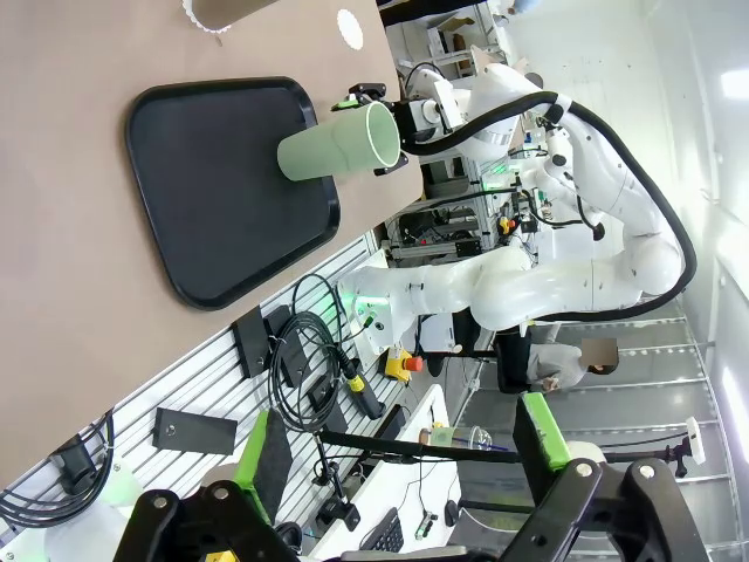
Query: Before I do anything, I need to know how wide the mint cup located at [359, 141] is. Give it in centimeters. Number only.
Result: 7.2
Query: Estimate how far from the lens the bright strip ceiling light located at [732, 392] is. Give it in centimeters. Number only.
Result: 279.2
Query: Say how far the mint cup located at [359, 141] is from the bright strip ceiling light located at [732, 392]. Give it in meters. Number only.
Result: 4.214
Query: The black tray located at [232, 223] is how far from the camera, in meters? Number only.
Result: 0.506
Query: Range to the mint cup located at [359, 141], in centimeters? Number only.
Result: 50.5
